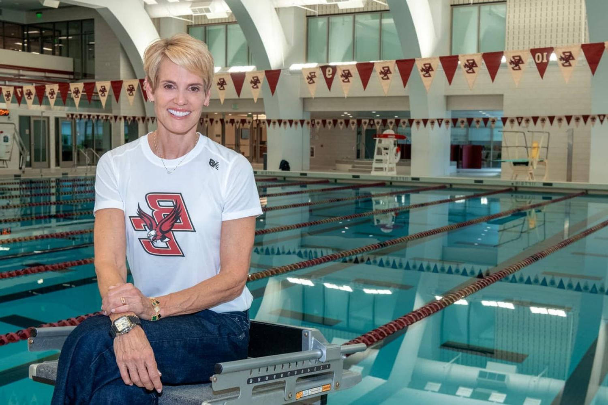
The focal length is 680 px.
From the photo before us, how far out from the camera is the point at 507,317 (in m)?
4.42

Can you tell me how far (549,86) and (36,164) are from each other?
16.1m

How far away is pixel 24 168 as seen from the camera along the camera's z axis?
19906 mm

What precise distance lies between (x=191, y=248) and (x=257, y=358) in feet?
1.24

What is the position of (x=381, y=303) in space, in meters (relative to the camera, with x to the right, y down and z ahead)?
(0.55, 0.71, 4.81)

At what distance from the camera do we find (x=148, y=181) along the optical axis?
2.03 metres

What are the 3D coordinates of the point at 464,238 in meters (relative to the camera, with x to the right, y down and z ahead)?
(1.90, 0.42, 8.07)

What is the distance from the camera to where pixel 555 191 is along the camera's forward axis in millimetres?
15648

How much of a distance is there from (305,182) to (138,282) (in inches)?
619

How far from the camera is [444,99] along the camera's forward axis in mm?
20094

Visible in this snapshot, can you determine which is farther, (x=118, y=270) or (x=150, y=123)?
(x=150, y=123)

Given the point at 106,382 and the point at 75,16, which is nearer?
the point at 106,382

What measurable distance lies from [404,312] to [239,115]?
2579cm

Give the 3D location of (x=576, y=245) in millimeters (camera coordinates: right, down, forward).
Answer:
(2997, 470, 7480)

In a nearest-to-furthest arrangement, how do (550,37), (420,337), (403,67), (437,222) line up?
1. (420,337)
2. (437,222)
3. (403,67)
4. (550,37)

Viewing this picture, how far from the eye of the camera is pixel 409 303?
15.8ft

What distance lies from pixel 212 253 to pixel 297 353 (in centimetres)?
39

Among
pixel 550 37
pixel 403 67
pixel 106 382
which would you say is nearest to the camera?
pixel 106 382

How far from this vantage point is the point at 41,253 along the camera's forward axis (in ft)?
21.4

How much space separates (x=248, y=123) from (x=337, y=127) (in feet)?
12.2

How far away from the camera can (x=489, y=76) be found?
19.6 meters

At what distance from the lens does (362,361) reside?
3445 millimetres

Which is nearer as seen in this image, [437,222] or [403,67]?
[437,222]
